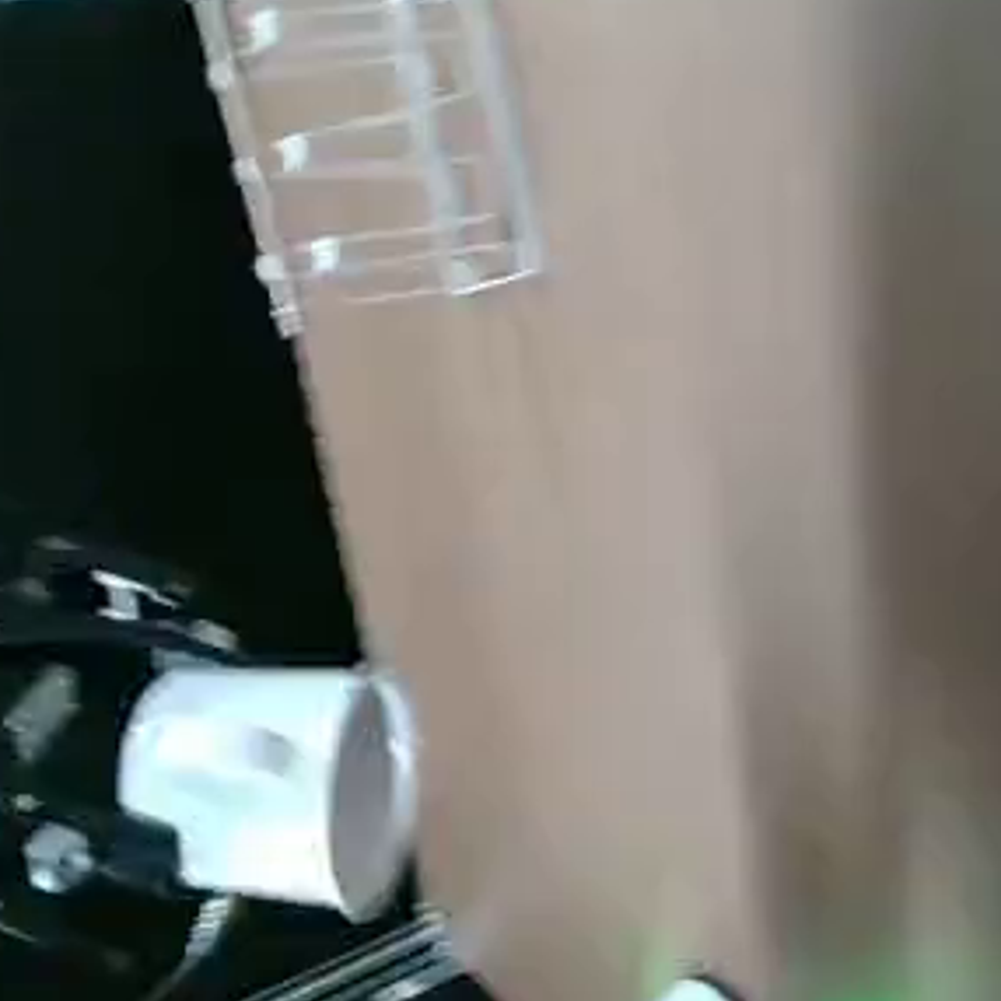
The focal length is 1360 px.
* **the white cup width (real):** 3.1 in
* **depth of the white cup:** 14.2 in
